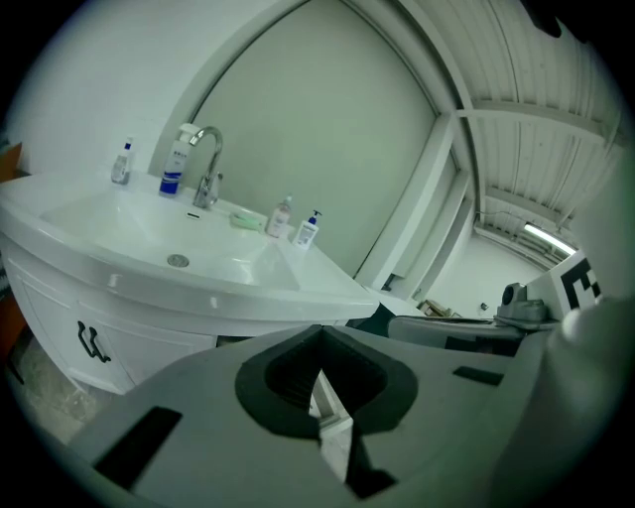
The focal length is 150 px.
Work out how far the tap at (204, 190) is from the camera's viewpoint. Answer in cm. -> Approx. 40.2cm.
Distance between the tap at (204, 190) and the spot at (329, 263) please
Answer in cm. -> Approx. 50.5cm.
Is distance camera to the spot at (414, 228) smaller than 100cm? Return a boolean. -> False
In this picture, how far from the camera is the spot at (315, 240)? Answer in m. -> Approx. 1.055m.
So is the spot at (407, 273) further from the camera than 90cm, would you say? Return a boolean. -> True
